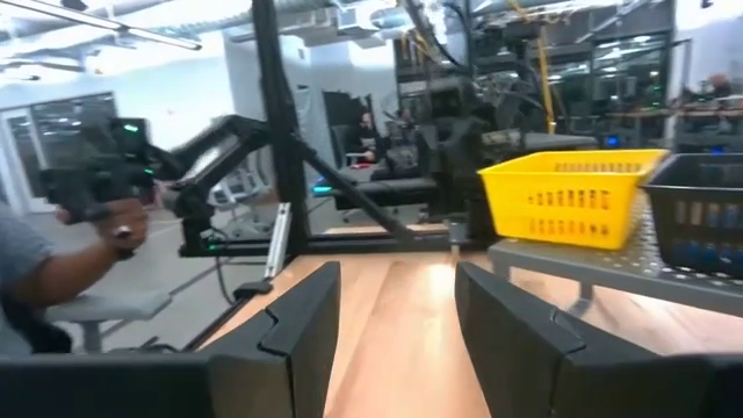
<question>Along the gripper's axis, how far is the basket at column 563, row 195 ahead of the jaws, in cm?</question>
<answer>16.5</answer>
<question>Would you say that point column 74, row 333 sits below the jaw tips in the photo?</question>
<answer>yes</answer>
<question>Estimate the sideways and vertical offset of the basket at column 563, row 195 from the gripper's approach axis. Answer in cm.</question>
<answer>right 13.1, down 2.9</answer>
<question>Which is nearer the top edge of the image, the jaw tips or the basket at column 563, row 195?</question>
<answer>the basket at column 563, row 195</answer>
